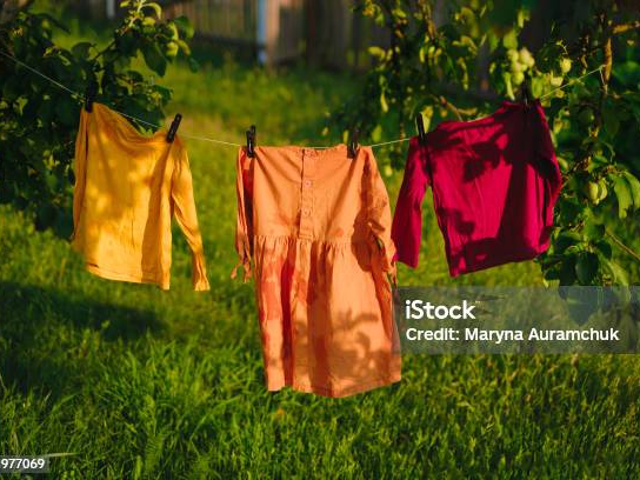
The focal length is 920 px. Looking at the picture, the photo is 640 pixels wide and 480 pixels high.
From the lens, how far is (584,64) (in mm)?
3584

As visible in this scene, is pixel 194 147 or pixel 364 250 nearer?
pixel 364 250

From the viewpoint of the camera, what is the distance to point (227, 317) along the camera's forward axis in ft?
16.7

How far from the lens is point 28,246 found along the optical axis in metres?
5.71

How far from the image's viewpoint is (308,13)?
36.8ft

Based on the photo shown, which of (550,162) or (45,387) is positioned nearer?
(550,162)

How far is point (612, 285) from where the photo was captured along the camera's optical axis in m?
3.47

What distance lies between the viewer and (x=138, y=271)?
3406 millimetres

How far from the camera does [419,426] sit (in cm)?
409

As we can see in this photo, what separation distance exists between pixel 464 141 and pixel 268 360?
1.04 meters

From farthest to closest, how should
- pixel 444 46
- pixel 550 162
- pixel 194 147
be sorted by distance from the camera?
1. pixel 194 147
2. pixel 444 46
3. pixel 550 162

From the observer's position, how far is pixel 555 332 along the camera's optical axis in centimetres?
479

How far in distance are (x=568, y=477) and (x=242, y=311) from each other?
2.11m

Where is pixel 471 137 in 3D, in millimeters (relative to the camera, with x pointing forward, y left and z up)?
(3225, -529, 360)

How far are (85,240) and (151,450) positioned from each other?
948mm

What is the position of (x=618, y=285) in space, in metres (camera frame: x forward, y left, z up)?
(3.40, -1.10, -0.17)

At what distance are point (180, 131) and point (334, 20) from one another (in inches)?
140

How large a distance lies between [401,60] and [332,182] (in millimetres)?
1265

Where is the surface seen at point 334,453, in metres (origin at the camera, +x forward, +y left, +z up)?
(3.87, -0.06, -0.90)

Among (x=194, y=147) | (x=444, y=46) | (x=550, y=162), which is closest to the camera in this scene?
(x=550, y=162)

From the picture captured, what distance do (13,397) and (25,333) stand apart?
2.09 feet

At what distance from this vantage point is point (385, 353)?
3358mm
